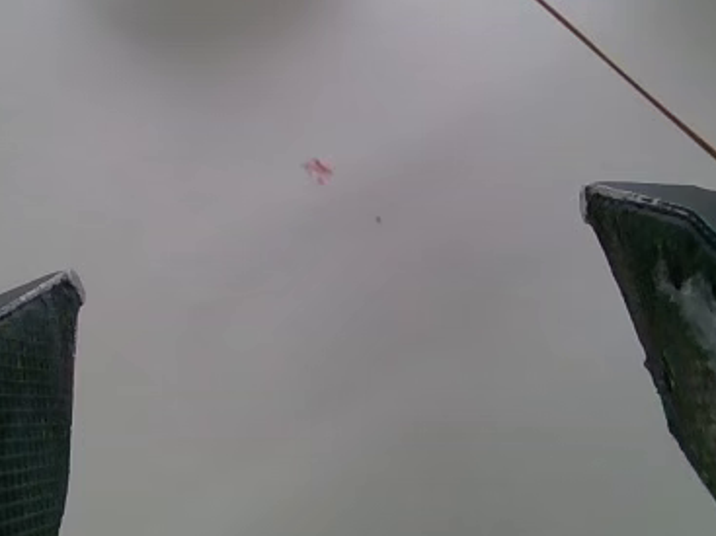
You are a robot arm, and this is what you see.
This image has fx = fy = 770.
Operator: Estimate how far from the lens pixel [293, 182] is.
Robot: 0.28 metres
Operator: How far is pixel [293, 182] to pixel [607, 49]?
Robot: 0.15 metres
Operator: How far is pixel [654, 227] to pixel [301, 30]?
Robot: 0.26 metres
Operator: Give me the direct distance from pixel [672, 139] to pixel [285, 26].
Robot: 0.16 metres
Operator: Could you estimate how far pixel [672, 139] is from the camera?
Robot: 0.31 metres
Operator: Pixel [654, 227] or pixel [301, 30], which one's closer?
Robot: pixel [654, 227]
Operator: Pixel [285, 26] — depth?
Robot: 0.32 metres
